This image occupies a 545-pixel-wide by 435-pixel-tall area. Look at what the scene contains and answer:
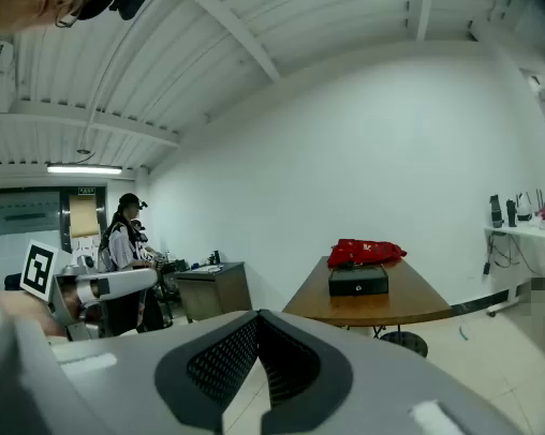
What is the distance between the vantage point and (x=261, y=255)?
1.709 metres

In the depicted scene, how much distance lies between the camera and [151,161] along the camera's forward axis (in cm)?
273.9

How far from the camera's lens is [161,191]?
2596mm

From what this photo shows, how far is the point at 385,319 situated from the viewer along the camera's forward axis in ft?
1.302

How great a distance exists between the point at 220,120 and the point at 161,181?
161.8 cm

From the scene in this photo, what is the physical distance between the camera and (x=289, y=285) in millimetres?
1570

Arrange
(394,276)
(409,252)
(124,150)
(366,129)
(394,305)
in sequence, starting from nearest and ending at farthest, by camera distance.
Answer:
(394,305), (394,276), (409,252), (366,129), (124,150)

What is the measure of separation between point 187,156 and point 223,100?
3.198ft

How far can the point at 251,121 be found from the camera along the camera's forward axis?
1721 mm

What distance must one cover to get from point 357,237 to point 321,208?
0.401 meters

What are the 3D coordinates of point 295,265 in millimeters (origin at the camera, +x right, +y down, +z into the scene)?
(230, 465, 1539)

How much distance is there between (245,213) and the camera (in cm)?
178.1

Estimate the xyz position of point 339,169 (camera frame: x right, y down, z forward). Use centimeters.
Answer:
(57.7, -41.7, 134.9)

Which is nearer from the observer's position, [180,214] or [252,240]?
[252,240]

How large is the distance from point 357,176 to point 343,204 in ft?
0.860

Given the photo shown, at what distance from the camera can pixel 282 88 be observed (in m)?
1.547

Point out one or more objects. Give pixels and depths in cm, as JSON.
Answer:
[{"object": "box", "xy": [356, 281], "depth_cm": 59.3}]

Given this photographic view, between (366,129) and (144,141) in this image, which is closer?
(366,129)
